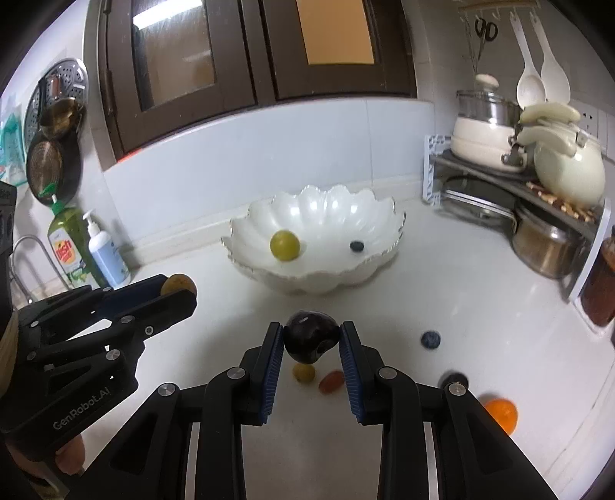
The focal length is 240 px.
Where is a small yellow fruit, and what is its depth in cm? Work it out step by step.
Position in the image: (285, 245)
Edge pixels: (270, 245), (300, 245)
Span in pixels = 300 - 270 = 30 px
Real span ≈ 4.7 cm
Distance from the camera = focal length × real span / span in pixels = 240 × 4.7 / 30 = 37.6 cm
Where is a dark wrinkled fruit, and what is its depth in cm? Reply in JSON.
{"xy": [310, 332], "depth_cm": 11.1}
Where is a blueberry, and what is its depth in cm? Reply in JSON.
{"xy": [430, 339], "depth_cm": 22.3}
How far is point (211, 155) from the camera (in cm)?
40.4
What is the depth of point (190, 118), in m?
0.398
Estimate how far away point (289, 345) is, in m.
0.114
